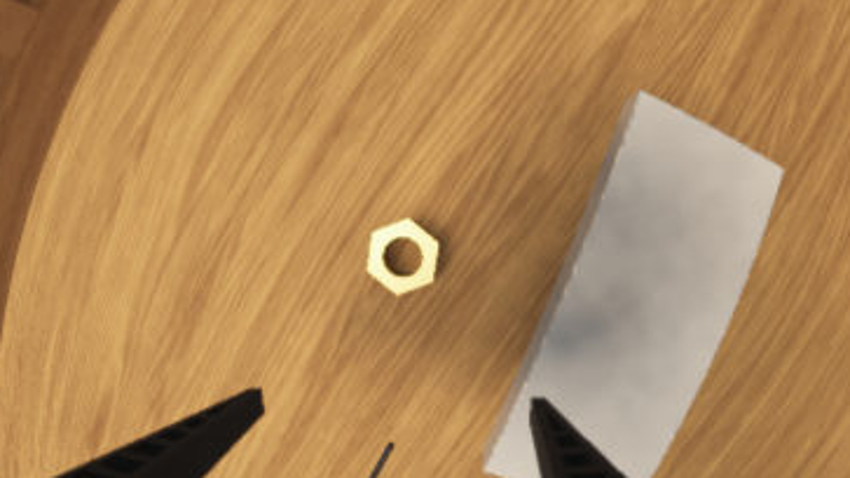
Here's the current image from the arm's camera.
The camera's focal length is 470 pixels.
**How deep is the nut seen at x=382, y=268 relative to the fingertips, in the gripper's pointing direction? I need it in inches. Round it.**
2

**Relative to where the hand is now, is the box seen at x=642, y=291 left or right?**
right

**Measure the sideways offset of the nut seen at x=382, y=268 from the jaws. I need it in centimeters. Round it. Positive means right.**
-1

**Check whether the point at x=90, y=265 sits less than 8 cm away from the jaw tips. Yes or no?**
No

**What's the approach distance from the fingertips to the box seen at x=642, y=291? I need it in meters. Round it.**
0.04

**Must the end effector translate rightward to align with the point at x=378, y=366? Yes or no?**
No

